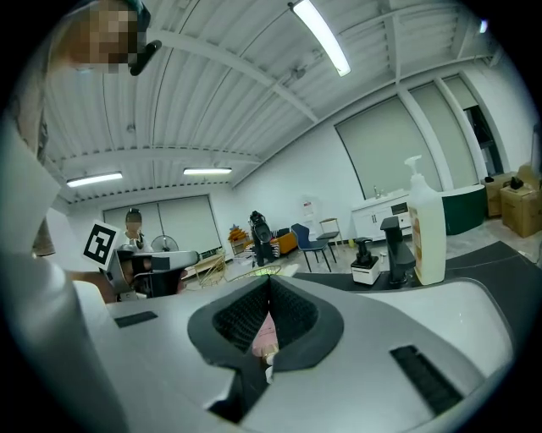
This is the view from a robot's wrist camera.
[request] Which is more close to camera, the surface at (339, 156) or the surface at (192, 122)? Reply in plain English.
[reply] Out of the surface at (339, 156) and the surface at (192, 122), closest to the camera is the surface at (192, 122).
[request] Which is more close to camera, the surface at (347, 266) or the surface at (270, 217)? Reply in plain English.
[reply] Out of the surface at (347, 266) and the surface at (270, 217), closest to the camera is the surface at (347, 266).
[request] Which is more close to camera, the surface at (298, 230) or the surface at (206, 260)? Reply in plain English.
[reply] Out of the surface at (298, 230) and the surface at (206, 260), closest to the camera is the surface at (298, 230).
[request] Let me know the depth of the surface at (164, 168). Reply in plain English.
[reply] The z-distance from the camera to the surface at (164, 168) is 252 centimetres.
